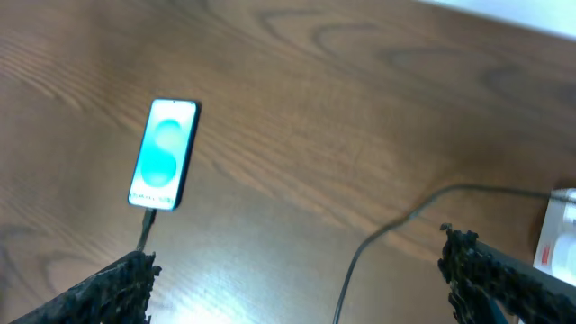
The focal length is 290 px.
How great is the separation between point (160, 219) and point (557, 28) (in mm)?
587

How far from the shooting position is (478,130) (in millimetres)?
371

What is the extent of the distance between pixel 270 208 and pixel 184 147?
0.488 ft

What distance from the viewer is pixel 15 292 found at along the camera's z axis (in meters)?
0.404

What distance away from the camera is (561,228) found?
31.7 centimetres

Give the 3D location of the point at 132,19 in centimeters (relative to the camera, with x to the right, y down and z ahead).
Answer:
(-25.4, -23.5, 48.3)

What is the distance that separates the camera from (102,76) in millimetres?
465

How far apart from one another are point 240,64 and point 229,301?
0.328 meters

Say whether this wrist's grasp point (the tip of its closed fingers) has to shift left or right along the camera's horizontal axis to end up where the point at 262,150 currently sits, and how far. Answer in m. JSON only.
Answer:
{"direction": "left", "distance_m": 0.031}

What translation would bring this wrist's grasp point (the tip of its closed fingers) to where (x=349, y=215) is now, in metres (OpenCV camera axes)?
(0.081, 0.035, 0.273)

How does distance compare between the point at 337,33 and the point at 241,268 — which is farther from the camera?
the point at 337,33

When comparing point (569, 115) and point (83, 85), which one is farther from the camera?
point (83, 85)

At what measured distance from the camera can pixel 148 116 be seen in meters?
0.429

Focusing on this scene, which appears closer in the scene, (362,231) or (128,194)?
(362,231)

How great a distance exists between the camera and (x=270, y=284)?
36.2 cm

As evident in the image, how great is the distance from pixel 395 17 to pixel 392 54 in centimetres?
6.0

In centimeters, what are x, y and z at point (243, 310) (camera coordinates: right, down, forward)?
(-5.2, 18.6, 35.9)

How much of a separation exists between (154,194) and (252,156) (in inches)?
5.69

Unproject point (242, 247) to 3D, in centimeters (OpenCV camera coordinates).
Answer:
(-5.5, 11.3, 37.6)

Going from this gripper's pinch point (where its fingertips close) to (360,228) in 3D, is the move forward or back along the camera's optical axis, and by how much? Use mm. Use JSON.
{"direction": "forward", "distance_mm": 268}

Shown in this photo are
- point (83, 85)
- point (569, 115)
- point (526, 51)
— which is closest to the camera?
point (569, 115)

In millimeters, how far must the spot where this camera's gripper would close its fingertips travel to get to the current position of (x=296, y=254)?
284

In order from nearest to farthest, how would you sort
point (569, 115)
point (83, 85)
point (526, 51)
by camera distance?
1. point (569, 115)
2. point (526, 51)
3. point (83, 85)

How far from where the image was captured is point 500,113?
37.2cm

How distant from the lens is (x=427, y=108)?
15.16 inches

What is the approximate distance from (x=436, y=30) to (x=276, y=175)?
1.000 ft

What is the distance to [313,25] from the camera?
0.435 meters
